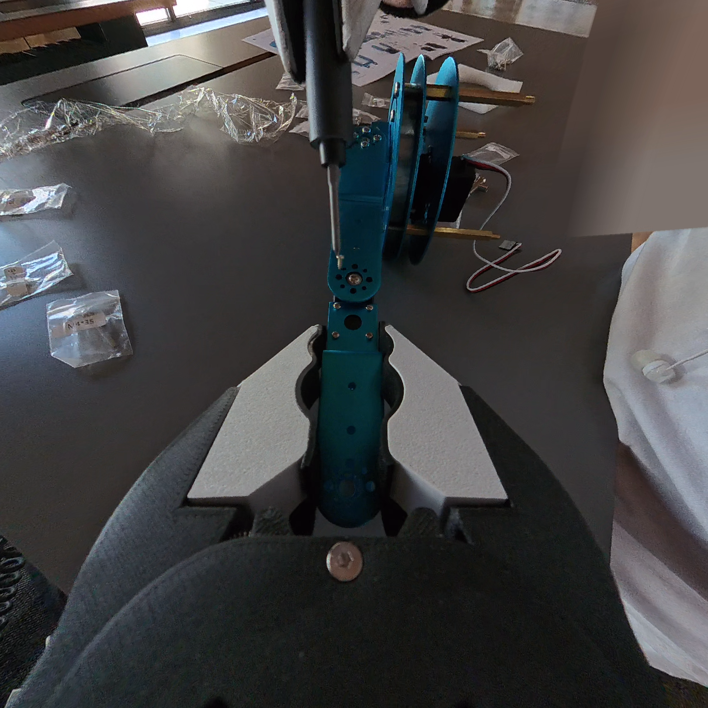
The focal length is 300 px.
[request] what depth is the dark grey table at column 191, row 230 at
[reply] About 25.6 cm.
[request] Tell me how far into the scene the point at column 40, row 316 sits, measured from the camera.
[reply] Estimated at 20.0 cm.
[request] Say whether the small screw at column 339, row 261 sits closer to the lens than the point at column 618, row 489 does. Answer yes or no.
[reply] Yes
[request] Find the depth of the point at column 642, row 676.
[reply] Somewhere near 4.1 cm.
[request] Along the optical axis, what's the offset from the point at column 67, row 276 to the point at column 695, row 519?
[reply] Estimated -7.1 cm.
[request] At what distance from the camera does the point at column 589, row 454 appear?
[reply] 17.3 cm, roughly.
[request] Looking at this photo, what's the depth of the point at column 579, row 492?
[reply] The depth is 16.1 cm.
